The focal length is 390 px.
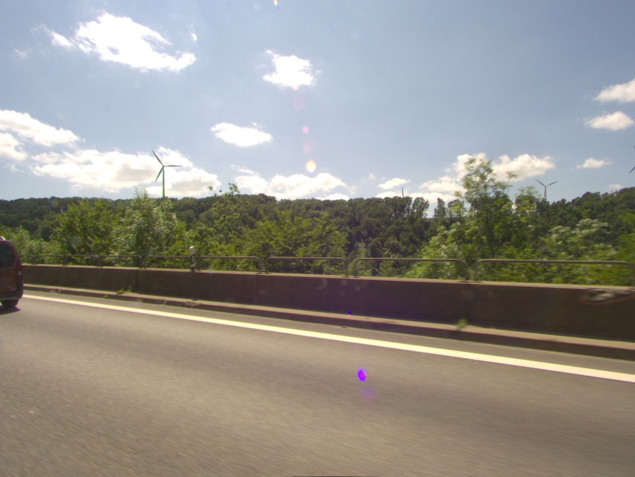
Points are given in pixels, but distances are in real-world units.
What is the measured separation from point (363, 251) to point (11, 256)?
1258 centimetres

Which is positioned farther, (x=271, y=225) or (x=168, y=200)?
(x=168, y=200)

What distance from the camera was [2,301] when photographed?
9.43 m

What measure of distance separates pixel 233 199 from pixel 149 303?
1972 centimetres

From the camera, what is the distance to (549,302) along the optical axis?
608 centimetres

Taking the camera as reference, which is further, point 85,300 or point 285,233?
point 285,233

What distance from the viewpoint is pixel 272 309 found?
876 cm

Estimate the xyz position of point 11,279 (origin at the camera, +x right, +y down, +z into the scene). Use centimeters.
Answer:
(-737, 96, 964)

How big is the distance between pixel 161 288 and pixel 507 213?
17239 mm

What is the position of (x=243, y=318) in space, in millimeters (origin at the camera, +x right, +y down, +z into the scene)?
(-1587, 1654, 8357)

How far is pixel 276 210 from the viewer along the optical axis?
18551 millimetres

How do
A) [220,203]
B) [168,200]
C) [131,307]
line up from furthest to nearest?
[220,203] > [168,200] > [131,307]

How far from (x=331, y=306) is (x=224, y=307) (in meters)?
2.69

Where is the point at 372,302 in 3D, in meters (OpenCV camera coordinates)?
(1.11, 1.24, 7.82)

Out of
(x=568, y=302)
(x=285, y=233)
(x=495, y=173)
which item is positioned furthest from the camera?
(x=495, y=173)

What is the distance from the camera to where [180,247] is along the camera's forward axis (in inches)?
914

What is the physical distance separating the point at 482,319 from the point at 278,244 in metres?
14.0

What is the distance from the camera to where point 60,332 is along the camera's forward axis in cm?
729

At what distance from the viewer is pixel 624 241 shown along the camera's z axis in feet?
41.7

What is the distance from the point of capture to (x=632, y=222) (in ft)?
42.0

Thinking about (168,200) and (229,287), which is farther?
(168,200)

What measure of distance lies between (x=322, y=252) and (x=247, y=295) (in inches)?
301

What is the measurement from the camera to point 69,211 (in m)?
26.7
